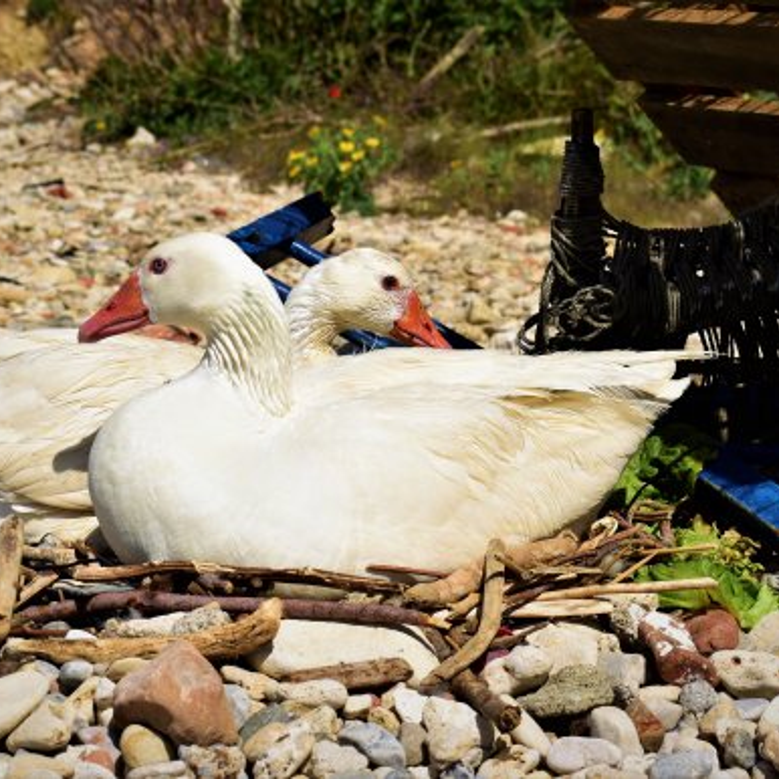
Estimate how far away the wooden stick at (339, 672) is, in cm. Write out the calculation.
Endpoints: (281, 681), (409, 665)
Real span ≈ 32.4 cm
Apparent span = √((409 - 281)² + (681 - 665)²) = 129 px
Focal length ≈ 1670 px
Distance = focal length × real span / apparent span = 1670 × 32.4 / 129 = 419.4 cm
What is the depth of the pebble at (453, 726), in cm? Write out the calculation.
Endpoints: (440, 697), (440, 764)
Real span ≈ 15.9 cm
Apparent span = 764 - 697 = 67 px
Distance = focal length × real span / apparent span = 1670 × 15.9 / 67 = 396.3 cm
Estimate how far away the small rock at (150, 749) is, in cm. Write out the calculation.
Endpoints: (121, 756), (172, 756)
Real span ≈ 11.7 cm
Apparent span = 172 - 121 = 51 px
Distance = focal length × real span / apparent span = 1670 × 11.7 / 51 = 383.1 cm
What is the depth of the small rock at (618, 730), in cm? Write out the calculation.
Endpoints: (586, 720), (643, 749)
Real span ≈ 15.4 cm
Apparent span = √((643 - 586)² + (749 - 720)²) = 64 px
Distance = focal length × real span / apparent span = 1670 × 15.4 / 64 = 401.8 cm
